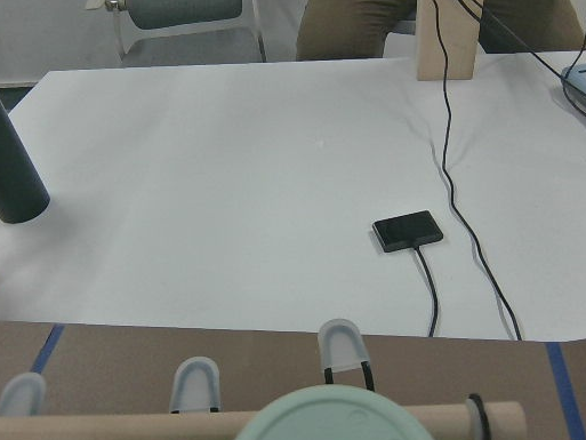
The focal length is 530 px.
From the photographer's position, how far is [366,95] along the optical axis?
0.895 m

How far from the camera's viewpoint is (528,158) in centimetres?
73.3

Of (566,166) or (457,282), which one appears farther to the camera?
(566,166)

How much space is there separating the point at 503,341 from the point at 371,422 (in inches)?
11.23

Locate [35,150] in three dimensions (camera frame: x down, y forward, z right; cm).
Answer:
(-11.3, 86.5, -41.8)

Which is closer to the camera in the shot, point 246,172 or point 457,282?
point 457,282

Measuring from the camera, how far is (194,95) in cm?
95.2

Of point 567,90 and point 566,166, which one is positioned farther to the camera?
point 567,90

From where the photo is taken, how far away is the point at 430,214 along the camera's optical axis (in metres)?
0.648

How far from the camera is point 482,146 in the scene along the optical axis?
2.501 ft

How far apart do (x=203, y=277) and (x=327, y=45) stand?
62.0cm

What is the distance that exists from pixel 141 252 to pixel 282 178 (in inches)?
8.57

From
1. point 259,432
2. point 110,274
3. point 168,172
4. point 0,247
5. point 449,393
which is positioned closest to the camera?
point 259,432

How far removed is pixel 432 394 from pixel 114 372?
0.796 ft

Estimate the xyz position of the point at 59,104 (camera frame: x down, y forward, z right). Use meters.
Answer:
(-0.212, 0.975, -0.427)

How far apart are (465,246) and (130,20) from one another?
189.8 cm

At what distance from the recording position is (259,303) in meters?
0.587

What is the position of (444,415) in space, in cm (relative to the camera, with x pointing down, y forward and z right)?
(7.4, 20.1, 5.8)

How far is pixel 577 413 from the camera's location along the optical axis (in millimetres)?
357

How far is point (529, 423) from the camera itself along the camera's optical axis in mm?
355

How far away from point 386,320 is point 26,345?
0.339 m

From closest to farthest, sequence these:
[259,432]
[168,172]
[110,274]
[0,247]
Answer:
[259,432], [110,274], [0,247], [168,172]

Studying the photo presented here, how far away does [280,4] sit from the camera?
214.0cm
